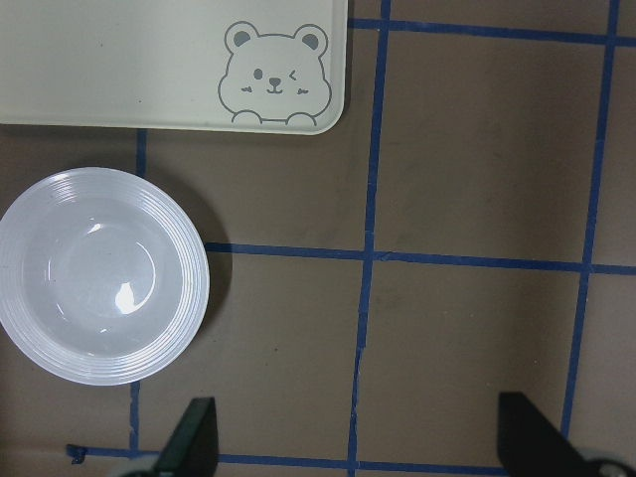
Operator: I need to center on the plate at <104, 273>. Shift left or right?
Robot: Left.
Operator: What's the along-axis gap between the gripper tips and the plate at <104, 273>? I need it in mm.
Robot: Approximately 329 millimetres.
